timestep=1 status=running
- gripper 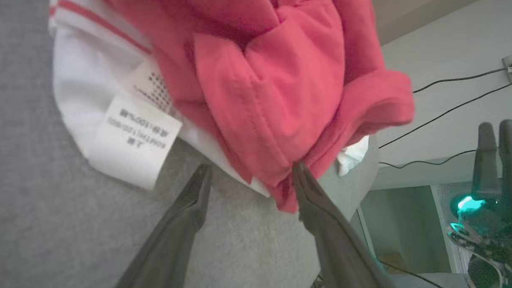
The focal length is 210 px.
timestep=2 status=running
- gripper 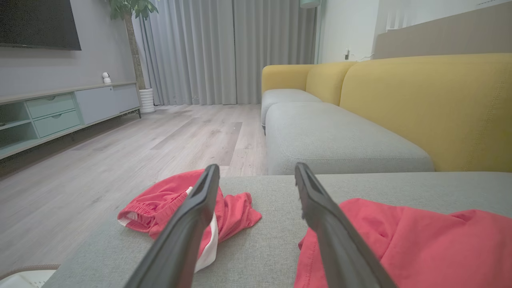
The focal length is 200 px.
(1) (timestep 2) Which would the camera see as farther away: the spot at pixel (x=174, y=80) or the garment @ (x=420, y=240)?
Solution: The spot at pixel (x=174, y=80)
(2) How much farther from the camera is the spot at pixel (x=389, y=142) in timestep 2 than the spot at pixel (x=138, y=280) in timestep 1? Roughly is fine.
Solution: 697 millimetres
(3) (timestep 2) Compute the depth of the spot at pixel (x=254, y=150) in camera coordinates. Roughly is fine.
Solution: 1605 millimetres
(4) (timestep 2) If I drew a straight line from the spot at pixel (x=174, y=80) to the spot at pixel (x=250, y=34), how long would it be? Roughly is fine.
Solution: 1612 millimetres
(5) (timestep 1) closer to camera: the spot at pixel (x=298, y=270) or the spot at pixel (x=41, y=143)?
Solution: The spot at pixel (x=41, y=143)
